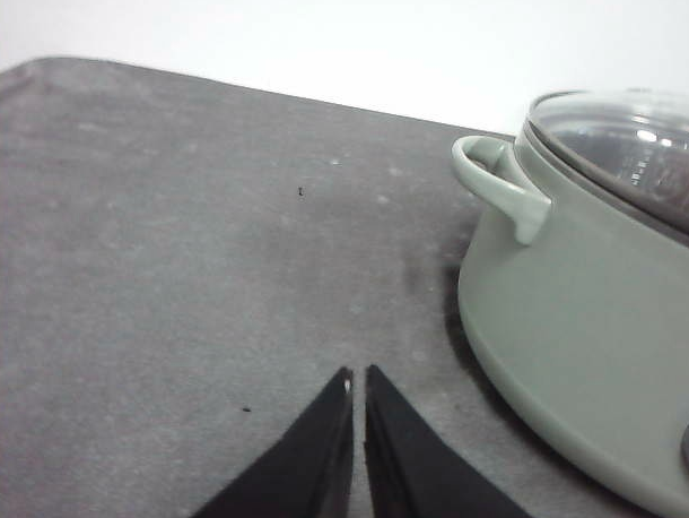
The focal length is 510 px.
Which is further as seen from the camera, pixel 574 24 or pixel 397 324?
pixel 574 24

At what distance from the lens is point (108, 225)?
0.37 metres

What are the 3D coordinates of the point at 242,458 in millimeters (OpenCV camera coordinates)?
(-47, 91, 238)

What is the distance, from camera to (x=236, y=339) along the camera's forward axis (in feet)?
0.98

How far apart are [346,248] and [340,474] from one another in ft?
1.03

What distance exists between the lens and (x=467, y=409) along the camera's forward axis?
0.28m

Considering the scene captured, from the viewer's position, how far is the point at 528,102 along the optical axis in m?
0.72

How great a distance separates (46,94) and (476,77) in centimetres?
52.1

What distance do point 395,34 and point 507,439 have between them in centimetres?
55.7

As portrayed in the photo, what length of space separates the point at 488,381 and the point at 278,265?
16.3 cm

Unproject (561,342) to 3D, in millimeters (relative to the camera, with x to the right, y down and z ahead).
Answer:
(98, 38, 229)

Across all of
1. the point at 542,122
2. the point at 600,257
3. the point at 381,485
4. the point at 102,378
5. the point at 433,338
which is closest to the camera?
the point at 381,485

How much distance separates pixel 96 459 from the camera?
226 mm

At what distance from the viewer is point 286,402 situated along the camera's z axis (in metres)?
0.27

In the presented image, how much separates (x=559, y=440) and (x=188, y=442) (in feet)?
0.58

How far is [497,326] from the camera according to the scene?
266 mm

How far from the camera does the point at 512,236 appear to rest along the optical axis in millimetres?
252

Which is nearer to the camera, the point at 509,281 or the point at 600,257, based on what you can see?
the point at 600,257

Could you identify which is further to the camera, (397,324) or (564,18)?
(564,18)

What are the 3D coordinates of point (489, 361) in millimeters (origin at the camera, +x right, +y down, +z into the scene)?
(79, 56, 276)

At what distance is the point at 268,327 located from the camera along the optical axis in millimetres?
313

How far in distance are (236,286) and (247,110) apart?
358 millimetres

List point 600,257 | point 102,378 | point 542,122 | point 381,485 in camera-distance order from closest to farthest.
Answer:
1. point 381,485
2. point 600,257
3. point 102,378
4. point 542,122
